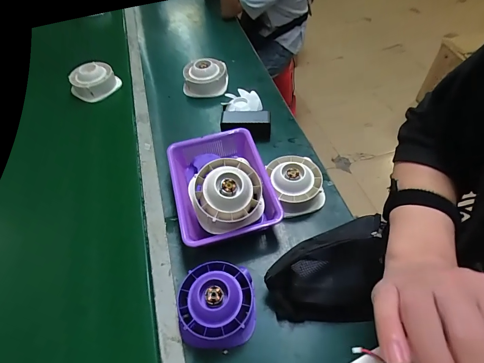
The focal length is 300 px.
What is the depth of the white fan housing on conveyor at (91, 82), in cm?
96.6
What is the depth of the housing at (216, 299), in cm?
53.5
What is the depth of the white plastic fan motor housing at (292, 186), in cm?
68.1
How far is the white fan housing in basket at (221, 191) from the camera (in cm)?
59.0
